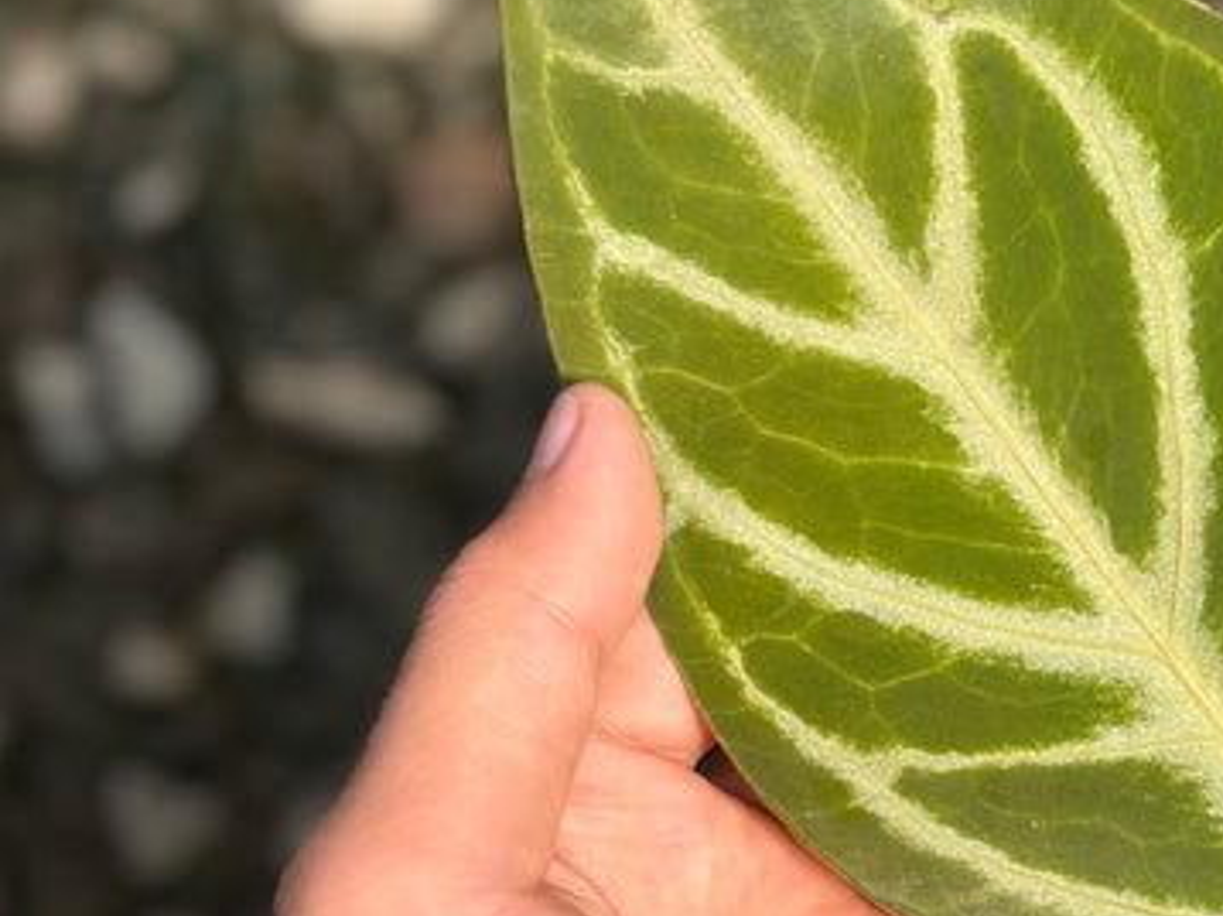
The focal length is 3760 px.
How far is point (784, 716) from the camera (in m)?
0.48
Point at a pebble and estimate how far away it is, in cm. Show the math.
Location: (346, 401)
Edges: (244, 381), (449, 422)
Size in the image = √((449 - 244)² + (422 - 381)²) = 209 px
Real size ≈ 4.0 cm
Distance from the camera = focal length × real size / size in the image = 3760 × 4.0 / 209 = 72.0 cm
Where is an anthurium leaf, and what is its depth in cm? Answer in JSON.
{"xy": [1088, 480], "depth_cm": 47.1}
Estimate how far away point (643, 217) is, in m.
0.46
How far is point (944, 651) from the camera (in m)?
0.48
